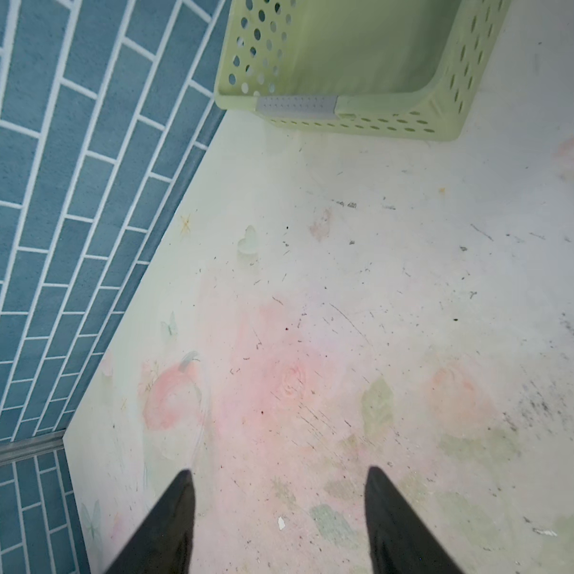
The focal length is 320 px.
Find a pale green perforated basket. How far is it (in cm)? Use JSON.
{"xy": [354, 66], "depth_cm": 30.2}
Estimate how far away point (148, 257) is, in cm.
56.7
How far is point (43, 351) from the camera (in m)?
0.591
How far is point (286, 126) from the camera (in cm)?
35.2
